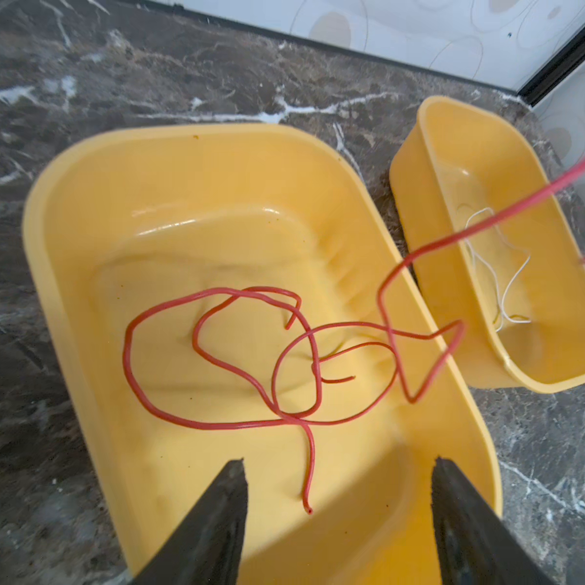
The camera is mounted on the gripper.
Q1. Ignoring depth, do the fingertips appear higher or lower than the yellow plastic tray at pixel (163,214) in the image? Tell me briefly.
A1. In the image, the fingertips appear lower than the yellow plastic tray at pixel (163,214).

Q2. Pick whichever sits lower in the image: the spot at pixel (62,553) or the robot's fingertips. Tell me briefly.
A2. The spot at pixel (62,553) is lower in the image.

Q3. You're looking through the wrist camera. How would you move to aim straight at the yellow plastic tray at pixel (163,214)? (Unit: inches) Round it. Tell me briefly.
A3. Just 4 inches left and 2 inches up.

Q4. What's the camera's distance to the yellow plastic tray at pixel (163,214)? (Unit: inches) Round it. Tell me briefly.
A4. Estimated at 8 inches.

